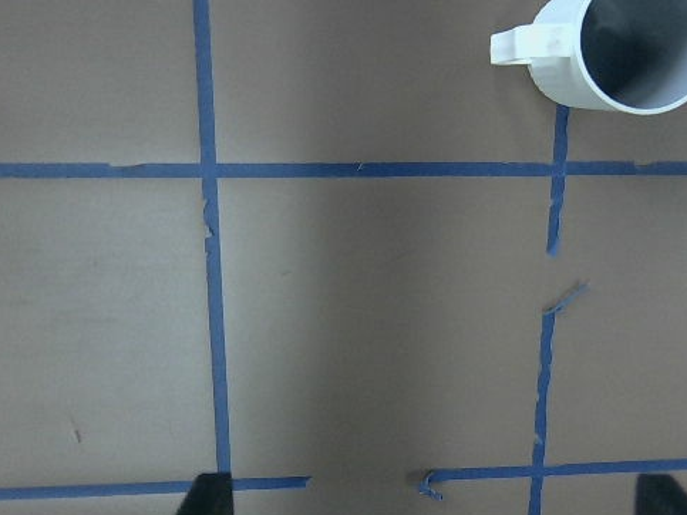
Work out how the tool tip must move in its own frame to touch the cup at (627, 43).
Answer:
15.5 centimeters right, 16.7 centimeters up, 29.8 centimeters forward
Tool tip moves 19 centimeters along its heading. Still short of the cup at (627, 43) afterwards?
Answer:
yes
